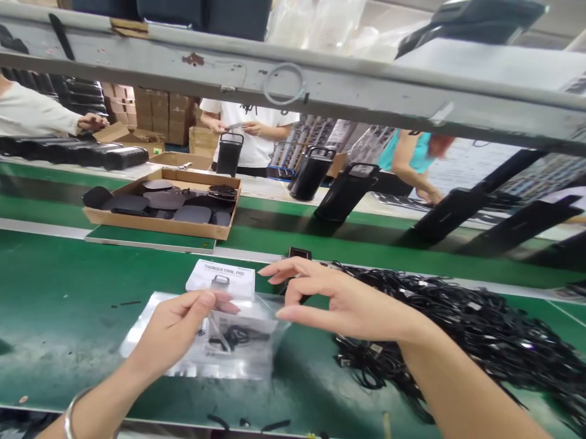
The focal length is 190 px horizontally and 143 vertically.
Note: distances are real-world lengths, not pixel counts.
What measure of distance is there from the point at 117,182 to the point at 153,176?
0.634ft

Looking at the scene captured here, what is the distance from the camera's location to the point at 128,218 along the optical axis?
1.149 feet

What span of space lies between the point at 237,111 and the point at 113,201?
791mm

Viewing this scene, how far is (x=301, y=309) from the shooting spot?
0.580 feet

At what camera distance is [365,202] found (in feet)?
3.670

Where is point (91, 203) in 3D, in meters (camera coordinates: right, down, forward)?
(-0.473, -0.050, 0.346)

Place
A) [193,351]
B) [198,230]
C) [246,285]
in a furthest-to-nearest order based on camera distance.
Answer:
[198,230] → [246,285] → [193,351]

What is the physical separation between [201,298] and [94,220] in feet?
1.356

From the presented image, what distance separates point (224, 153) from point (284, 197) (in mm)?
379

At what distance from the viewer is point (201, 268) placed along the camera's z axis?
14.04 inches

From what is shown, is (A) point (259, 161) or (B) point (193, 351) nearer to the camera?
(B) point (193, 351)

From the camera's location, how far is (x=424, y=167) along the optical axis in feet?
4.236

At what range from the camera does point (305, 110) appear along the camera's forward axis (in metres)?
0.584

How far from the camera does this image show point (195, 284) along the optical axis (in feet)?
1.038

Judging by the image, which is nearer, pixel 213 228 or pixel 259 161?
pixel 213 228

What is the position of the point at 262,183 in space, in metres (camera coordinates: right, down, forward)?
(-0.165, -0.253, 1.006)

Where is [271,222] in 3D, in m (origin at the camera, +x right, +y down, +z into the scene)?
(-0.113, 0.020, 0.983)

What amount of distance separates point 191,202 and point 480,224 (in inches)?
55.84

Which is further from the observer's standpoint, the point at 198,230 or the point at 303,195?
the point at 303,195

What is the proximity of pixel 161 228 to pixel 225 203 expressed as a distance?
204 millimetres

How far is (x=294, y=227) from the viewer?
965 mm

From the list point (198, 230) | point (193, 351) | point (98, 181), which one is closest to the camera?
point (193, 351)

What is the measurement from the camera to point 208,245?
0.421 m
